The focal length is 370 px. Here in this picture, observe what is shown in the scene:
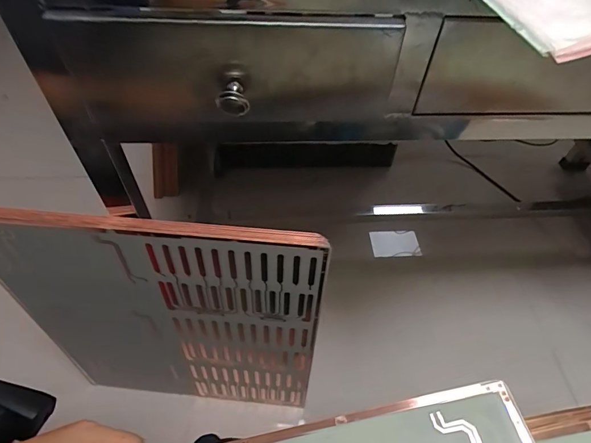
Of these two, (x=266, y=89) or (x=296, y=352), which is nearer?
(x=266, y=89)

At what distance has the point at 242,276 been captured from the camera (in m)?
0.461

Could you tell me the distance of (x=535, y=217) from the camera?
948 millimetres

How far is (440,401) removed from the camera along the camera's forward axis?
0.273m

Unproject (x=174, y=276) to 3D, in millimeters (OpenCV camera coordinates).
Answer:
(-151, 70, 472)

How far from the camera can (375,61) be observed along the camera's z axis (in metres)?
0.291

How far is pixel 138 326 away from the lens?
0.573m

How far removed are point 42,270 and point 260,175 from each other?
0.749 metres

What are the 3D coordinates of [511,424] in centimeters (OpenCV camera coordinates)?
(15.1, 14.2, 25.7)

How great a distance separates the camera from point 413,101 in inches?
13.09

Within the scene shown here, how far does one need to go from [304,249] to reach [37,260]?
334 millimetres

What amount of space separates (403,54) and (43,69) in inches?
10.90

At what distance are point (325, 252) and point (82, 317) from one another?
0.398 m

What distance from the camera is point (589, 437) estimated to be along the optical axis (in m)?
0.284

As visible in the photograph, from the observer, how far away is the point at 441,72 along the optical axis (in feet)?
1.017

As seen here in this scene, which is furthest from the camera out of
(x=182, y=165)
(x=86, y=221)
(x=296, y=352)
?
(x=182, y=165)

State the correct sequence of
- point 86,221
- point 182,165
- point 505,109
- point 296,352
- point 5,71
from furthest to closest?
point 182,165 > point 296,352 > point 86,221 > point 505,109 > point 5,71

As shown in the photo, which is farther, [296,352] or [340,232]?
[340,232]

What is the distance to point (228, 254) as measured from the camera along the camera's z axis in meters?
0.432

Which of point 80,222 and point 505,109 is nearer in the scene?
point 505,109

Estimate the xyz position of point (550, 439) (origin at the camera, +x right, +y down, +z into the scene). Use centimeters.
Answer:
(19.6, 16.7, 28.2)

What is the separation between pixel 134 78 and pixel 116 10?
4.9cm

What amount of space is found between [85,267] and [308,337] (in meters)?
0.316
